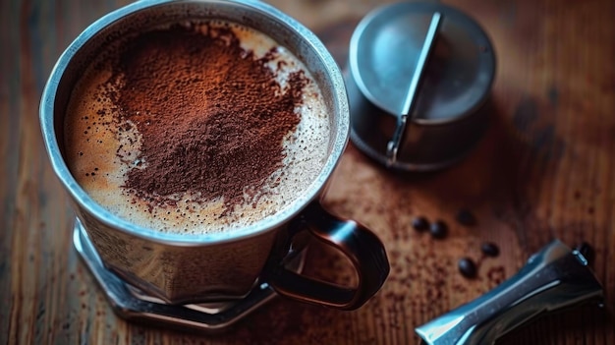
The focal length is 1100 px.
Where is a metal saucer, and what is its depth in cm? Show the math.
Location: (161, 310)
Edge pixels: (90, 272), (263, 304)
Span in pixels = √((263 − 90)² + (304 − 272)²) = 176 px
Actual span ≈ 5.4 cm
Distance = focal length × actual span ÷ span in pixels = 1100 × 5.4 ÷ 176 = 33.8 cm
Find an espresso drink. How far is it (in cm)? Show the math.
Location: (196, 129)
Edge pixels: (65, 133), (328, 123)
Span in pixels = √((328 − 65)² + (133 − 123)²) = 263 px
Actual span ≈ 7.5 cm
Distance = focal length × actual span ÷ span in pixels = 1100 × 7.5 ÷ 263 = 31.4 cm
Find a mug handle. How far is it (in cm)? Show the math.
Location: (349, 247)
Edge pixels: (269, 270), (386, 257)
Span in pixels = √((386 − 269)² + (270 − 257)²) = 118 px
Actual span ≈ 3.2 cm
Distance = focal length × actual span ÷ span in pixels = 1100 × 3.2 ÷ 118 = 29.8 cm
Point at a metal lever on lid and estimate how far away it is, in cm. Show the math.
Location: (412, 90)
Edge pixels: (388, 165), (437, 12)
Span in pixels = √((437 − 388)² + (165 − 12)²) = 161 px
Actual span ≈ 5.3 cm
Distance = focal length × actual span ÷ span in pixels = 1100 × 5.3 ÷ 161 = 36.2 cm
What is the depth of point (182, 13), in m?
0.34
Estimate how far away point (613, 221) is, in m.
0.38
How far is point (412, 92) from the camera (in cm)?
36.5
